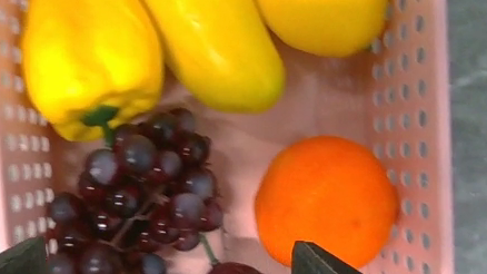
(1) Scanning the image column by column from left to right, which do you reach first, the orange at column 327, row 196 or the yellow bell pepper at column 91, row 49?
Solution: the yellow bell pepper
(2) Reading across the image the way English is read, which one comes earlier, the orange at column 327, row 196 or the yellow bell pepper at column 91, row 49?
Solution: the yellow bell pepper
